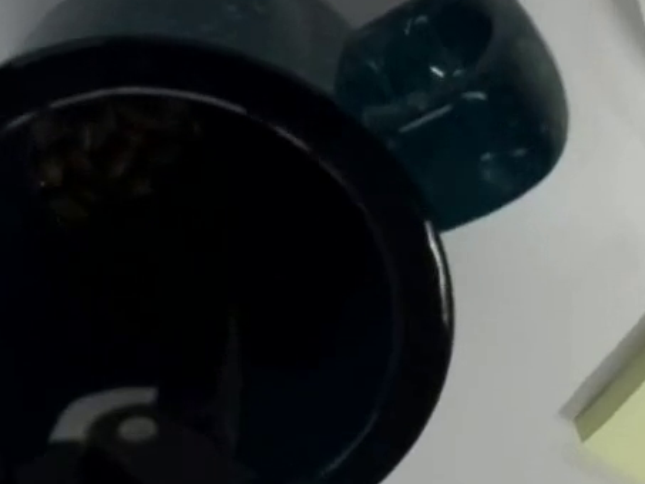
Compute the depth of the spot at pixel (195, 450) in camera coordinates. Use centimetres. Format: JSON
Answer:
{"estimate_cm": 11.3}
What is the depth value of the spot at pixel (507, 81)? Use centimetres. Format: JSON
Answer:
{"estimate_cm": 17.7}
If I drew a straight line from the spot at pixel (604, 312) to the spot at pixel (3, 469), how long would it be? Use centimetres. Format: JSON
Answer:
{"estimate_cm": 20.8}
6 cm: is the spot at pixel (3, 469) farther than that from the camera? Format: JSON
Answer:
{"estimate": true}
Out of the spot at pixel (604, 312) and the spot at pixel (311, 81), which is closer in? Format: JSON
Answer:
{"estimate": "spot at pixel (311, 81)"}
What's the depth of the spot at pixel (621, 252) in this frame? Use centimetres. Format: JSON
Answer:
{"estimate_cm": 27.9}
For this image, is the spot at pixel (392, 269) less than 38 cm away from the camera? Format: JSON
Answer:
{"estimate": true}
Tell me the distance between the spot at pixel (392, 269) and the spot at pixel (621, 252). Use centimetres. Format: JSON
Answer:
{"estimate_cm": 12.9}
